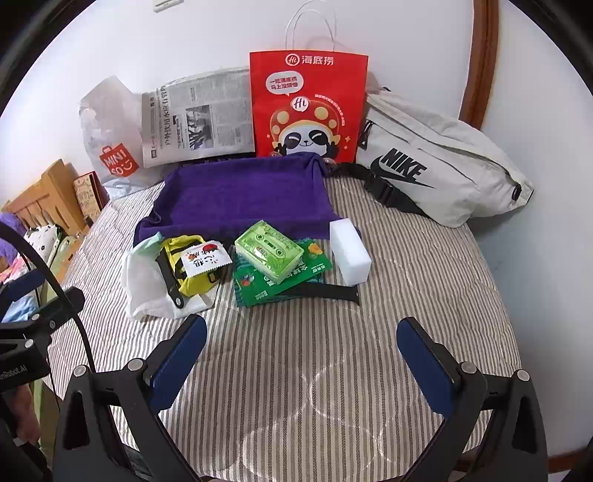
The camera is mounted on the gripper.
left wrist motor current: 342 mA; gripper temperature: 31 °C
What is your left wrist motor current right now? 342 mA
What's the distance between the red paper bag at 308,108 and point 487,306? 49.7 centimeters
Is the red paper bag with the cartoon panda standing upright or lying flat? Standing upright
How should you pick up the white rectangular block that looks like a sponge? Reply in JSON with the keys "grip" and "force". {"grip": "pinch it across its narrow sides", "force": "gentle, as it may be soft"}
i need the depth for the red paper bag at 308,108 39.6 centimeters
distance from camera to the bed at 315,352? 24.9 centimeters
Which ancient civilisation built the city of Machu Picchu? Machu Picchu was built by the Inca.
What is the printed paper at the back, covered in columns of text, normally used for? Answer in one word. Reading
